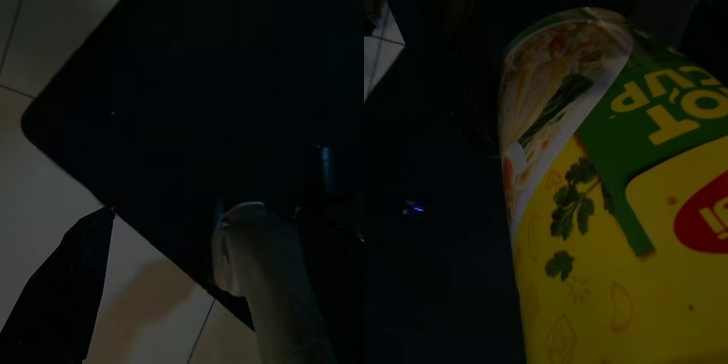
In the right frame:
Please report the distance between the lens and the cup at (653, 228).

I'd say 53 millimetres.

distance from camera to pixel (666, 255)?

Pixel (666, 255) sits about 51 millimetres away.

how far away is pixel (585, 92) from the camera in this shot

It's 65 millimetres away.

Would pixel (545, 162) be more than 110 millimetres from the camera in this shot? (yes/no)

no

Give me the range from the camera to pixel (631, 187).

Around 56 millimetres.

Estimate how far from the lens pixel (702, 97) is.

58 millimetres or so.

